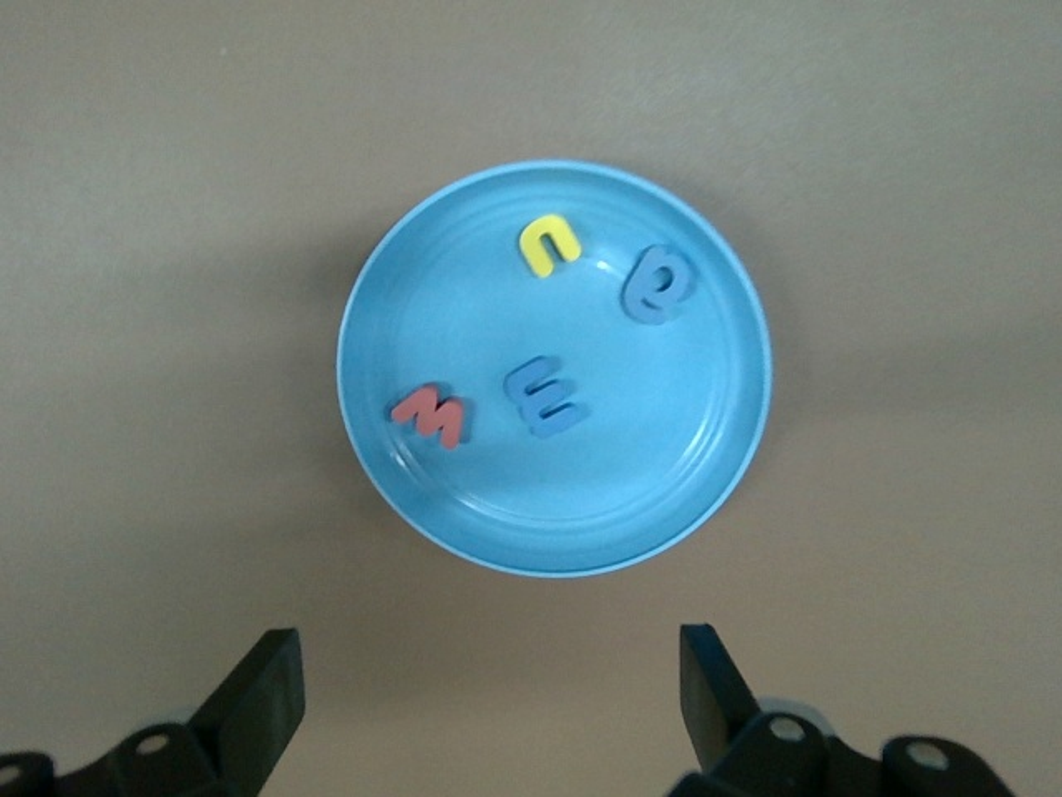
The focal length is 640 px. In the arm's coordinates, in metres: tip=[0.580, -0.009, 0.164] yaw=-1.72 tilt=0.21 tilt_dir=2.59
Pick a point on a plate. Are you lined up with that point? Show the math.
Plate: pixel (548, 500)
Going straight down, the gripper lands at: (536, 423)
Gap right in the image ≈ 0.005 m
Gap up in the image ≈ -0.043 m
Image right, in the arm's axes = (cos(yaw), sin(yaw)) = (cos(-1.72), sin(-1.72)) = (-0.149, -0.989)
Image up, in the arm's axes = (-sin(yaw), cos(yaw)) = (0.989, -0.149)
Move = gap right · image right + gap up · image up = 0.005 · (-0.149, -0.989) + (-0.043) · (0.989, -0.149) = (-0.043, 0.001) m
Goal = tip + move = (0.580, -0.009) + (-0.043, 0.001) = (0.537, -0.008) m
Length of the move = √((-0.043)² + 0.001²) = 0.043 m
Lined up (within 0.02 m)? 0.043 ≥ 0.02, so no
